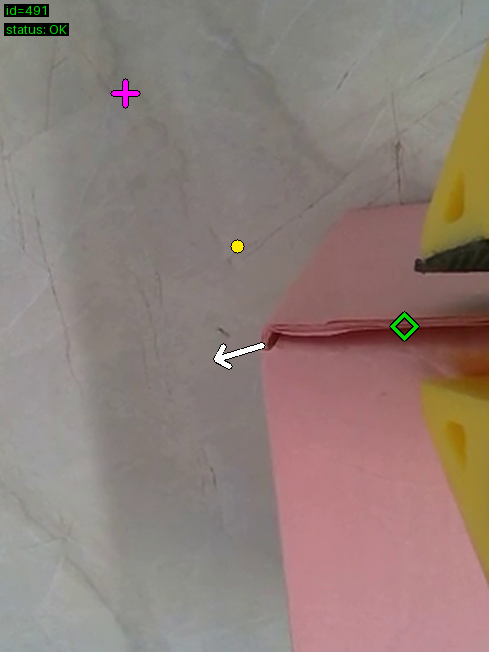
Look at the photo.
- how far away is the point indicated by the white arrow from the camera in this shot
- About 21.3 cm.
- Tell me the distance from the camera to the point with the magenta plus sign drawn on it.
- Roughly 18.4 cm.
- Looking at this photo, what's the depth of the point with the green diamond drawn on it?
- The point with the green diamond drawn on it sits about 9.7 cm away.
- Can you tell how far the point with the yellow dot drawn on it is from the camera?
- I'd estimate 19.7 cm.
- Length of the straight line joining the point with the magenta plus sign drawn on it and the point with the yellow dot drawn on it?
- Approximately 5.5 cm.
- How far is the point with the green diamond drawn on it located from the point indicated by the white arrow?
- About 12.0 cm, straight-line.
